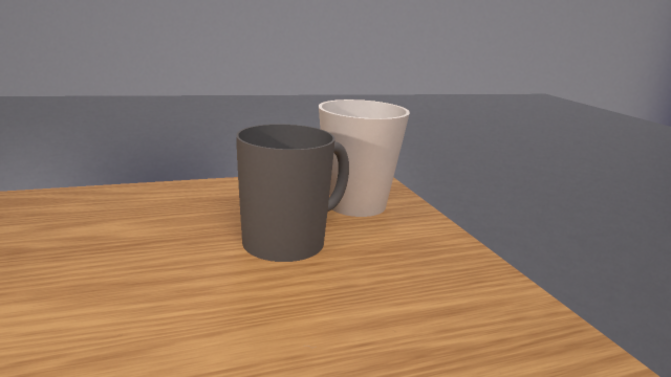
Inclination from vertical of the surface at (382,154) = 8°
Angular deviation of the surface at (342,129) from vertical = 8°
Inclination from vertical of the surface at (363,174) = 8°
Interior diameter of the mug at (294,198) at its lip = 74 millimetres
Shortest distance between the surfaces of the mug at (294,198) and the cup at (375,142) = 11 millimetres
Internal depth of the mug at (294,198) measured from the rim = 87 millimetres
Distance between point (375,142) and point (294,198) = 114 millimetres
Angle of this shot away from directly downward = 69°
